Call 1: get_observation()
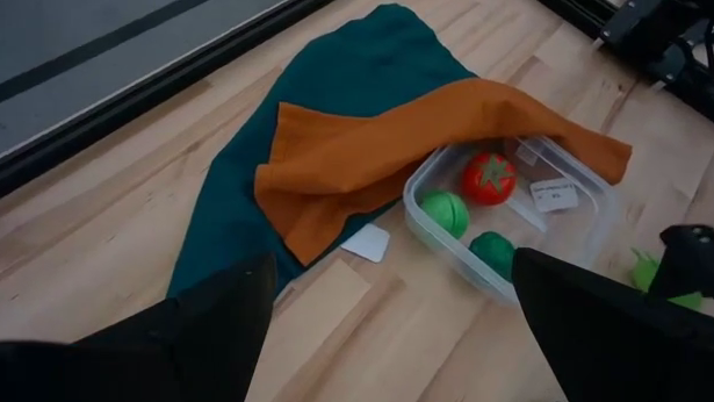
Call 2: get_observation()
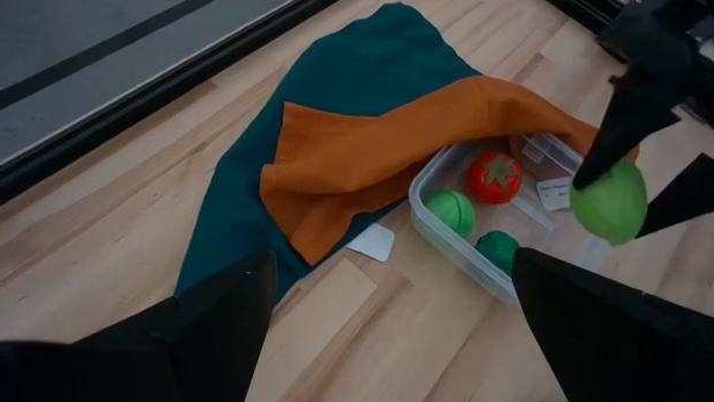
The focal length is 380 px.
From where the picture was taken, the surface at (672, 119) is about 22.1 centimetres away.
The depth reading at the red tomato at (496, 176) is 37.3 centimetres.
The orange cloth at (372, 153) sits 36.6 centimetres from the camera.
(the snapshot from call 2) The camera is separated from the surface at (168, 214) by 35.6 centimetres.
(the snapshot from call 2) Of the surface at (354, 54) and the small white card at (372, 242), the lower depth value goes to the small white card at (372, 242).
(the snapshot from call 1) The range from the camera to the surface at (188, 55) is 42.3 centimetres.
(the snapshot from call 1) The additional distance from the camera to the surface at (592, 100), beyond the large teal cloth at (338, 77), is 7.0 centimetres.
